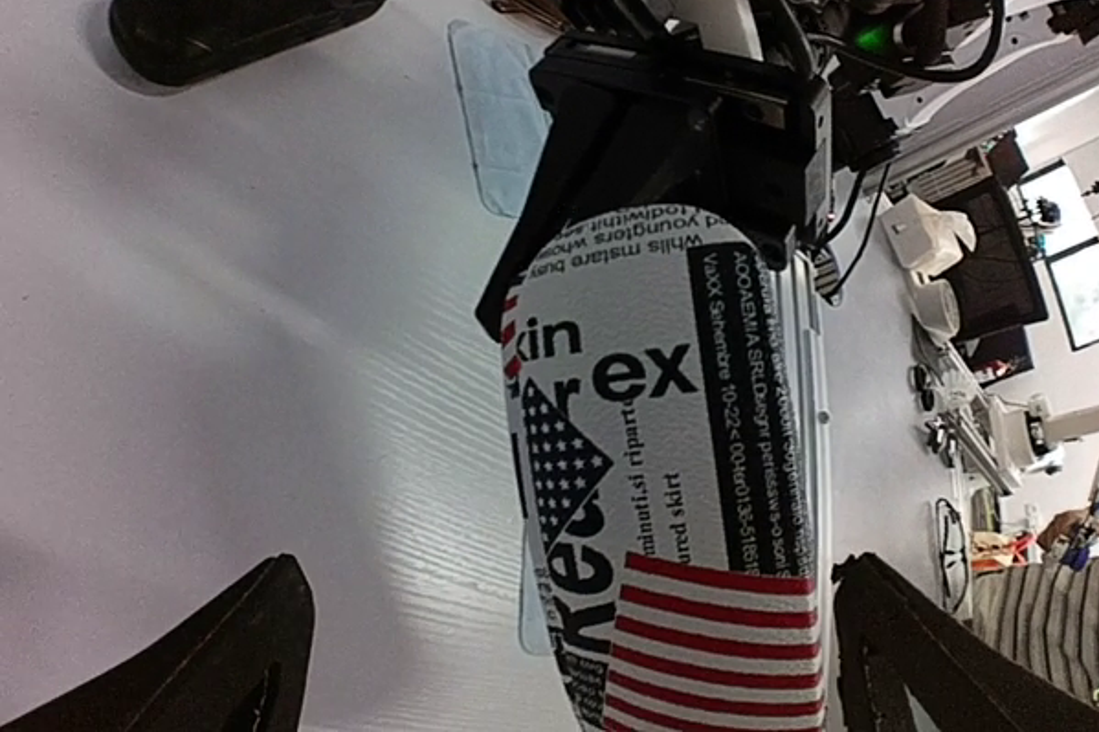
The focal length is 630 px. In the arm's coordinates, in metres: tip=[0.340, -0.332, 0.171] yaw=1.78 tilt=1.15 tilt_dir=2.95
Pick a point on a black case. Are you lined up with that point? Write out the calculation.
Black case: pixel (202, 11)
Where the gripper would land, going straight down: (285, 597)
Gap right in the picture ≈ -0.107 m
Gap up in the picture ≈ 0.211 m
Picture right, in the arm's axes = (cos(yaw), sin(yaw)) = (cos(1.78), sin(1.78)) = (-0.208, 0.978)
Picture up, in the arm's axes = (-sin(yaw), cos(yaw)) = (-0.978, -0.208)
Move = gap right · picture right + gap up · picture up = -0.107 · (-0.208, 0.978) + 0.211 · (-0.978, -0.208) = (-0.184, -0.149) m
Target = tip + move = (0.340, -0.332) + (-0.184, -0.149) = (0.156, -0.481) m
Distance to move = √((-0.184)² + (-0.149)²) = 0.237 m
Lined up (within 0.02 m)? 0.237 ≥ 0.02, so no
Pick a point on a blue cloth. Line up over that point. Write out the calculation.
Blue cloth: pixel (507, 125)
Where the gripper would land, going straight down: (285, 597)
Gap right in the picture ≈ 0.076 m
Gap up in the picture ≈ 0.275 m
Picture right, in the arm's axes = (cos(yaw), sin(yaw)) = (cos(1.78), sin(1.78)) = (-0.208, 0.978)
Picture up, in the arm's axes = (-sin(yaw), cos(yaw)) = (-0.978, -0.208)
Move = gap right · picture right + gap up · picture up = 0.076 · (-0.208, 0.978) + 0.275 · (-0.978, -0.208) = (-0.285, 0.017) m
Target = tip + move = (0.340, -0.332) + (-0.285, 0.017) = (0.055, -0.315) m
Distance to move = √((-0.285)² + 0.017²) = 0.286 m
Lined up before the move (within 0.02 m)? 0.286 ≥ 0.02, so no
